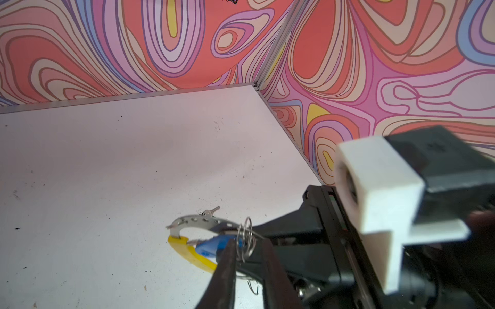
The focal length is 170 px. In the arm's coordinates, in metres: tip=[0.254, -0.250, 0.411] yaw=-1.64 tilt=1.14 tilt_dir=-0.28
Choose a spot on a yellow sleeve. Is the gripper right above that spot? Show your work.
Yellow sleeve: pixel (192, 254)
Going straight down, the gripper lands at: (172, 279)
Gap right in the image ≈ -0.017 m, after correcting for the viewing angle (in raw pixels, the point is right of the landing spot)
Gap up in the image ≈ 0.007 m
Image right, in the arm's axes = (cos(yaw), sin(yaw)) = (cos(-1.64), sin(-1.64)) = (-0.069, -0.998)
Image up, in the arm's axes = (-sin(yaw), cos(yaw)) = (0.998, -0.069)
Move = gap right * image right + gap up * image up = -0.017 * (-0.069, -0.998) + 0.007 * (0.998, -0.069) = (0.008, 0.016) m
Goal = tip + move = (0.254, -0.250) + (0.008, 0.016) = (0.262, -0.234) m
Distance to move = sqrt(0.008^2 + 0.016^2) = 0.018 m
Lined up (within 0.02 m)? 0.018 < 0.02, so yes
